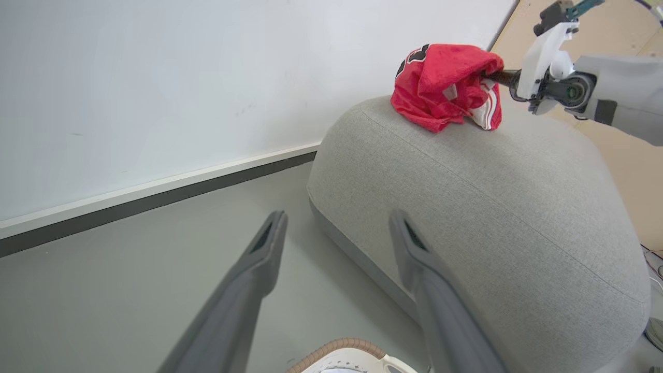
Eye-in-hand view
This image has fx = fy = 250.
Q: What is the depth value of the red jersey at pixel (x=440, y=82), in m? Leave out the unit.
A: 0.364
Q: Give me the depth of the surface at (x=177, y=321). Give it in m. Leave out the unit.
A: 0.402
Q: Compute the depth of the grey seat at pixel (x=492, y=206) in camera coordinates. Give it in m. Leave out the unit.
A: 0.341
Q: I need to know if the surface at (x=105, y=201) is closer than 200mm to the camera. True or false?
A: False.
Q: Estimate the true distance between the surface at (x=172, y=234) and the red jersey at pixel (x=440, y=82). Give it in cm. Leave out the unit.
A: 56.5
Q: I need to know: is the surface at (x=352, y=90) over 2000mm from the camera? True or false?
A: False.
